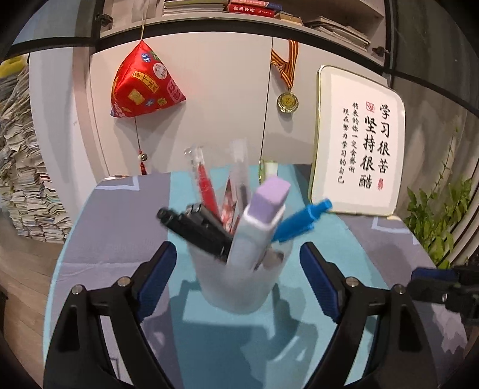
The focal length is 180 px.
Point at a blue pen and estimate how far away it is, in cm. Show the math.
Location: (302, 221)
Opposite edges: (295, 212), (307, 231)
Size in pixels = sqrt((307 - 295)^2 + (231 - 212)^2) = 22 px
Real size: about 1.2 cm
Depth = focal length * real size / size in pixels = 180 * 1.2 / 22 = 9.8 cm
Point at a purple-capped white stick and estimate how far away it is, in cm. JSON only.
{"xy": [263, 209], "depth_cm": 7.4}
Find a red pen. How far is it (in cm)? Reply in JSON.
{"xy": [206, 183], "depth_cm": 12.2}
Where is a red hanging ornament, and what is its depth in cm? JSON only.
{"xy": [144, 83], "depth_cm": 28.0}
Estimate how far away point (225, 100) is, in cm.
45.8
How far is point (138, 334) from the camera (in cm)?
4.1
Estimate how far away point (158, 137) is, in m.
0.482
